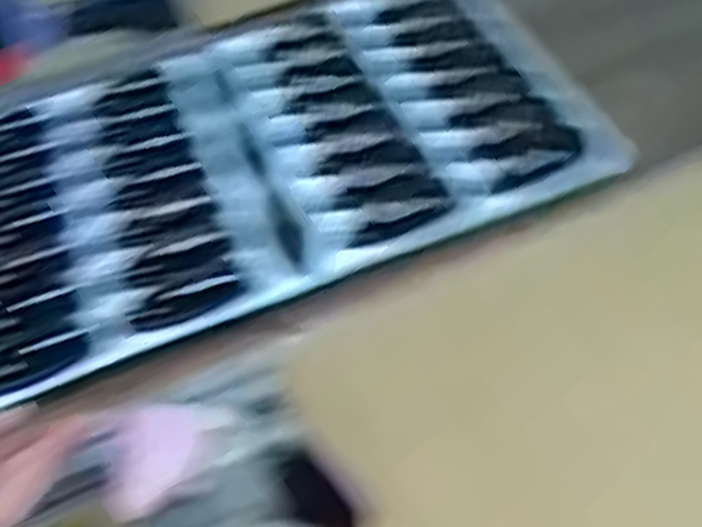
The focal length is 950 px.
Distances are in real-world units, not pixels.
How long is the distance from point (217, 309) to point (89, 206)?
186 millimetres

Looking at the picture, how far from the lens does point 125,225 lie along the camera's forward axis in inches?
31.76

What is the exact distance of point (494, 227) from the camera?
2.356 ft

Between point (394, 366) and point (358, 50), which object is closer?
point (394, 366)

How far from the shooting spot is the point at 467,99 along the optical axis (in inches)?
32.47

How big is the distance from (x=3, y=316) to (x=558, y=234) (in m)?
0.419

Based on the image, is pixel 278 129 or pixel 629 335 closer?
pixel 629 335

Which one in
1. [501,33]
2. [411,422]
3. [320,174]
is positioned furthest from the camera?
[501,33]

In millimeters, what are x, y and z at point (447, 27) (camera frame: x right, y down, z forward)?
(95, -228, 917)

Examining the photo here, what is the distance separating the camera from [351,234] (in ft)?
2.413

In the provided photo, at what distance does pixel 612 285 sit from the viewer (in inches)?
26.08

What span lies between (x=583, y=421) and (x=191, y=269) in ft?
1.033

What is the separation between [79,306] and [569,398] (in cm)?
37.0

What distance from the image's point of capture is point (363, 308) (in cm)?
69.6

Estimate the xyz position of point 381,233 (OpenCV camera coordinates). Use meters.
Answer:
(0.025, -0.023, 0.731)

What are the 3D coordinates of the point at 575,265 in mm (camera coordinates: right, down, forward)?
(162, 2, 670)

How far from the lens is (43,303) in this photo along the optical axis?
2.499 feet

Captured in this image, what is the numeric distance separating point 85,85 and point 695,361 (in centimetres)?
63.9

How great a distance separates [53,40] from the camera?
113.5 cm

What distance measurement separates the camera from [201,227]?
775 mm

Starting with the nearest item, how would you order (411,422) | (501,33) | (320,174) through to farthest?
(411,422) < (320,174) < (501,33)

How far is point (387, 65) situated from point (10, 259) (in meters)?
0.358

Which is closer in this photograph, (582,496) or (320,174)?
(582,496)
